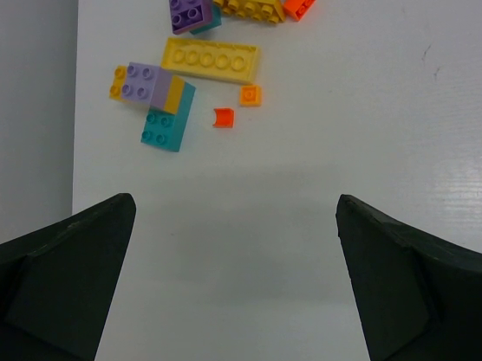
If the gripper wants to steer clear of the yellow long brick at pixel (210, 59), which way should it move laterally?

right

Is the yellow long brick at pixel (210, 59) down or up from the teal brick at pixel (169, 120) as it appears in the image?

up

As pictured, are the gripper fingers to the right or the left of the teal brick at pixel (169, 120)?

right

